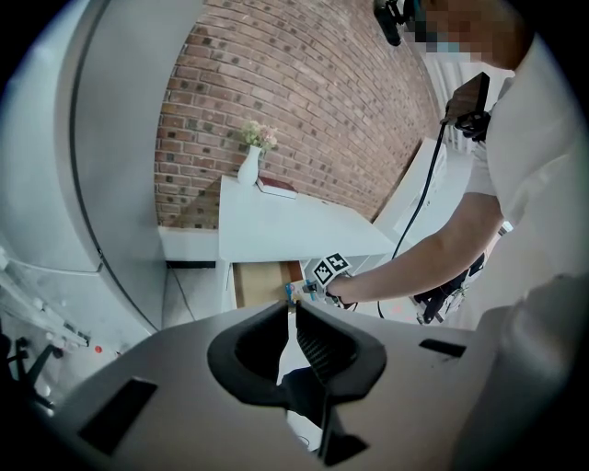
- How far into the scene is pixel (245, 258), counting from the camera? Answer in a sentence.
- Its depth is about 0.348 meters.
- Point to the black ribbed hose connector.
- I can't answer that: there isn't a black ribbed hose connector in the photo.
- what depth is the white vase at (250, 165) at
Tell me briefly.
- Around 0.686 meters.
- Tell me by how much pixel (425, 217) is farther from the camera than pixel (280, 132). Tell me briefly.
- Around 1.459 meters deeper.
